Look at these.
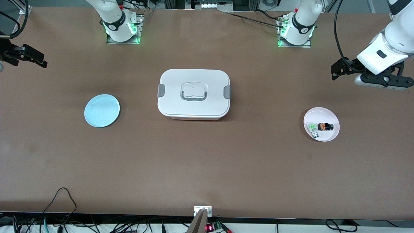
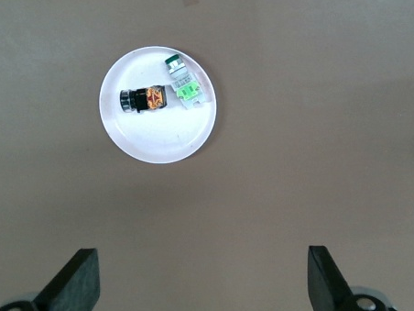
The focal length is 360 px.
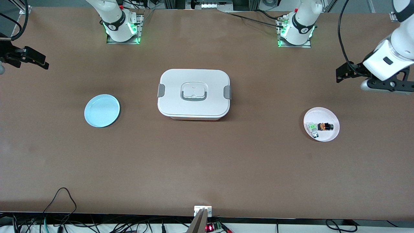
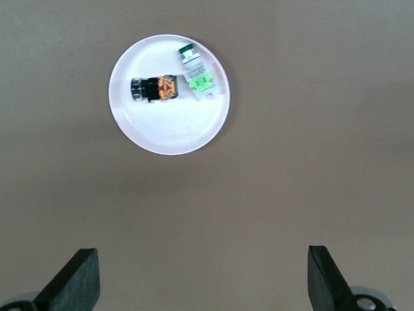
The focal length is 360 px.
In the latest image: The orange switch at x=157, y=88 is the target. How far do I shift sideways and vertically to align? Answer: I'd say 3.8 inches to the left and 3.0 inches up.
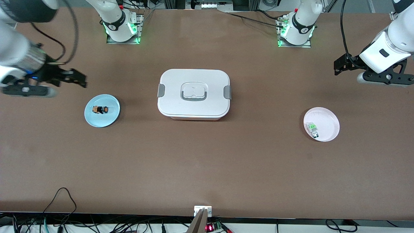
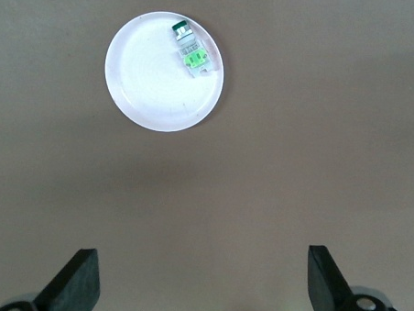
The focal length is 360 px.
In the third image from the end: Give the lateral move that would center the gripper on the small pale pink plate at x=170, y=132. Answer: My estimate is 3.2 inches to the left.
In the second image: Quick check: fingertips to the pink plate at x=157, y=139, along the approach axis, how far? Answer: Approx. 16.5 inches.
